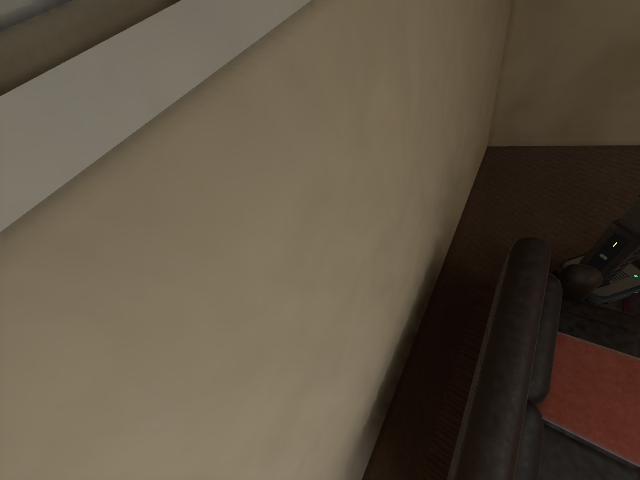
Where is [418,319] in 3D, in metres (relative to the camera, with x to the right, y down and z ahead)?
(1.028, 0.830, 2.444)

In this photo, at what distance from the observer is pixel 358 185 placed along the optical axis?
858mm

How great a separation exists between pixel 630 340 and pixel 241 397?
2534mm

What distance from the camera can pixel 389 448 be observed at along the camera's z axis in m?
2.089

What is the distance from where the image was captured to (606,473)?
4.349ft

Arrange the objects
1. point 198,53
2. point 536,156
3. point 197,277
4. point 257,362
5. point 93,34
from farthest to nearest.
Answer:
1. point 536,156
2. point 257,362
3. point 197,277
4. point 198,53
5. point 93,34

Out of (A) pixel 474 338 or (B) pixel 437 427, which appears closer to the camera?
(B) pixel 437 427

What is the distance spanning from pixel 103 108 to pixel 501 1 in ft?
10.828

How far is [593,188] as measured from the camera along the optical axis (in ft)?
9.120

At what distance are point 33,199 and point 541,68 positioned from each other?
4.389m

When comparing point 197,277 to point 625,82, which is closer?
point 197,277

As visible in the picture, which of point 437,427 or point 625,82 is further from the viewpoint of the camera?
point 625,82

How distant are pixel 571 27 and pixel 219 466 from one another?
4447 mm

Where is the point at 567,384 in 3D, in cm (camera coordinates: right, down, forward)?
(143.6, 83.8, 135.8)

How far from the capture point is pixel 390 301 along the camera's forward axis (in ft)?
4.943

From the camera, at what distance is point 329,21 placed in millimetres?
571

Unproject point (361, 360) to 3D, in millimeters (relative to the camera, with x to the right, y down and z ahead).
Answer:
(234, 681, 1323)

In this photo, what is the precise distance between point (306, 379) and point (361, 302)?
16.50 inches

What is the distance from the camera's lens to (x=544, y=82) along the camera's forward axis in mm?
2880

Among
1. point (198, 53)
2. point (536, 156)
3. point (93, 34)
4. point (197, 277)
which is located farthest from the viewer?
point (536, 156)

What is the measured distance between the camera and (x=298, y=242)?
66.7cm

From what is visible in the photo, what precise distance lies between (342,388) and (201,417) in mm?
834

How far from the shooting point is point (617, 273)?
6.169 ft
